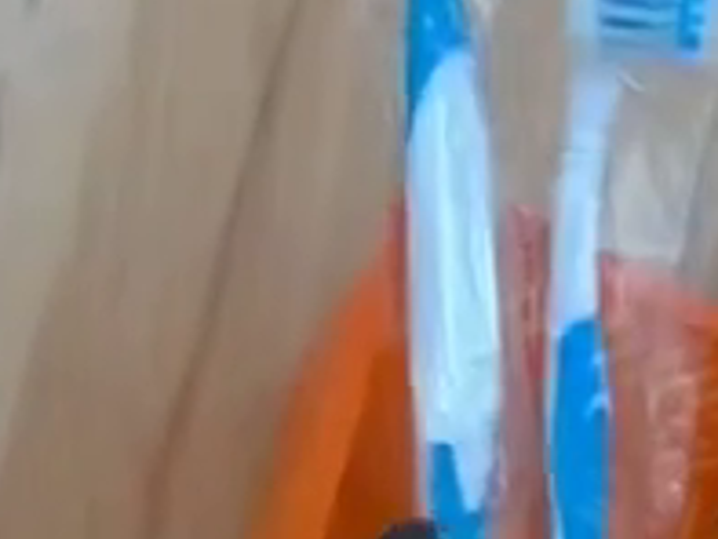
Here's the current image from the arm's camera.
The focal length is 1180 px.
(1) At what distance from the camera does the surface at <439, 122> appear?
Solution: 0.143 m
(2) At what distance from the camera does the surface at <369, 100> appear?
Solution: 0.217 m
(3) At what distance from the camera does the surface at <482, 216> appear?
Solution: 0.146 m
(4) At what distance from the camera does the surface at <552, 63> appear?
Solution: 0.233 m
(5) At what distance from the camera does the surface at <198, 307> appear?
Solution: 0.199 m
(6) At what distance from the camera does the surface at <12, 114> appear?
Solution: 0.193 m
